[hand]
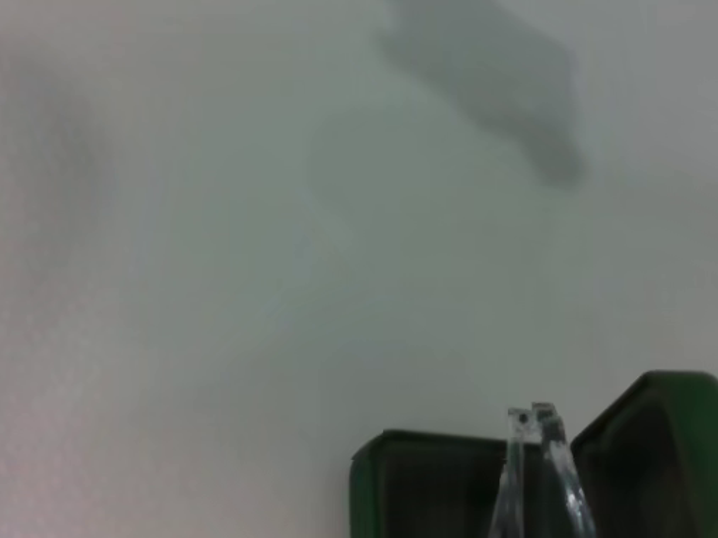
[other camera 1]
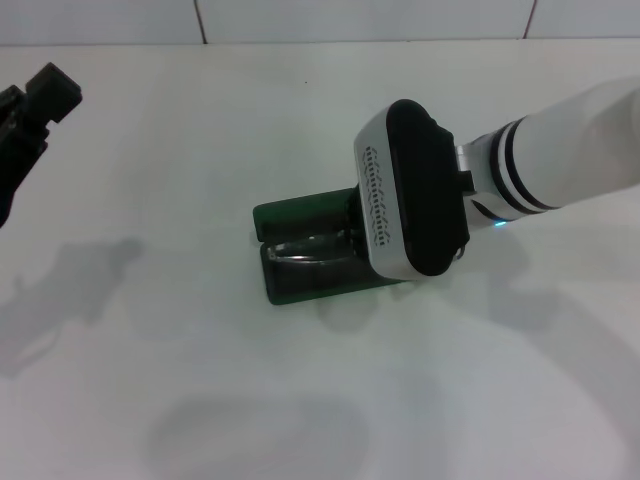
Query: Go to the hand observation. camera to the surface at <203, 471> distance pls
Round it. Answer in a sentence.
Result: The surface at <203, 471> has a depth from the camera of 22 centimeters.
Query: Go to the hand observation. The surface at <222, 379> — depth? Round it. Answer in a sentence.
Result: From where the picture was taken, the surface at <222, 379> is about 23 centimeters away.
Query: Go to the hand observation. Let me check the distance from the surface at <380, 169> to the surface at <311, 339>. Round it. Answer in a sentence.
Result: The surface at <311, 339> lies at a distance from the surface at <380, 169> of about 7 centimeters.
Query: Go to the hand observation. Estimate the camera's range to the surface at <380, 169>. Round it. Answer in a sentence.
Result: The camera is separated from the surface at <380, 169> by 29 centimeters.
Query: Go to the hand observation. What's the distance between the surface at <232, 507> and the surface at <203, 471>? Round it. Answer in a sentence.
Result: Going straight from the surface at <232, 507> to the surface at <203, 471> covers 1 centimeter.
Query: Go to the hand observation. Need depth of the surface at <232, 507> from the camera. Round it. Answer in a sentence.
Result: The distance between the camera and the surface at <232, 507> comes out to 22 centimeters.
